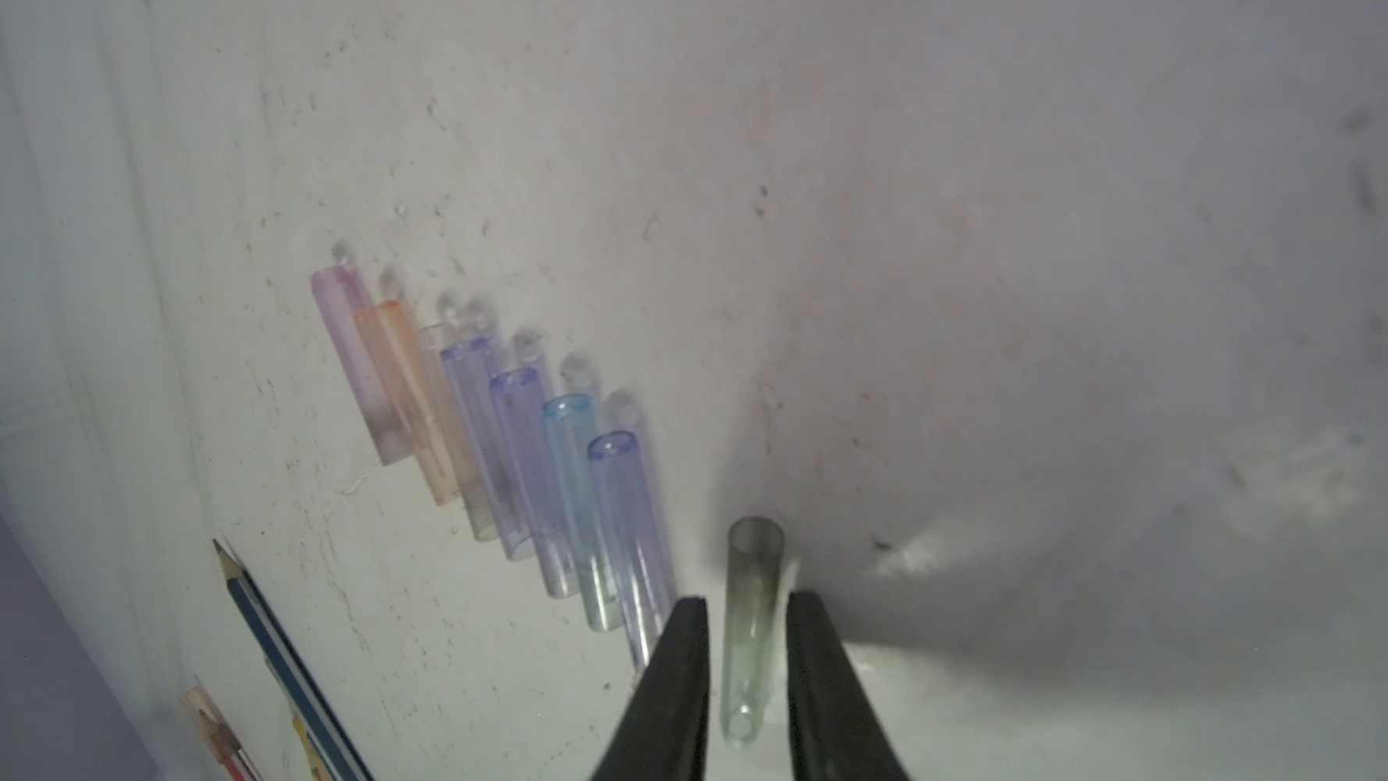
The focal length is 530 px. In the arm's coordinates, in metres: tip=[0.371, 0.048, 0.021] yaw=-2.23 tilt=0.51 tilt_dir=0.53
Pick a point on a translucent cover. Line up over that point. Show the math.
Translucent cover: at (340, 297)
Spot straight below the gripper: (755, 606)
Gap right in the image ≈ -0.111 m
Gap up in the image ≈ 0.044 m
Image right, in the arm's axes = (cos(yaw), sin(yaw)) = (cos(-2.23), sin(-2.23)) = (-0.612, -0.790)
Image up, in the arm's axes = (-sin(yaw), cos(yaw)) = (0.790, -0.612)
Move = gap right · image right + gap up · image up = -0.111 · (-0.612, -0.790) + 0.044 · (0.790, -0.612) = (0.103, 0.061) m
Target = tip + move = (0.371, 0.048) + (0.103, 0.061) = (0.474, 0.109) m
Distance to move = √(0.103² + 0.061²) = 0.120 m
Lined up before the move (within 0.02 m)? 0.120 ≥ 0.02, so no
